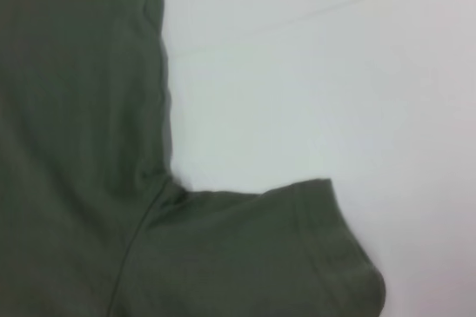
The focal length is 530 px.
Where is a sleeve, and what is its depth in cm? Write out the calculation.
Location: (231, 272)
Endpoints: (126, 265), (372, 265)
Size in the image = 372 − 126 = 246 px
Actual size ≈ 12.9 cm
Distance from the camera = focal length × actual size ÷ size in the image = 530 × 12.9 ÷ 246 = 27.8 cm
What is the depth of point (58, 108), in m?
0.36
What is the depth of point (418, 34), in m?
0.31
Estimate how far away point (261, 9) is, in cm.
35.5
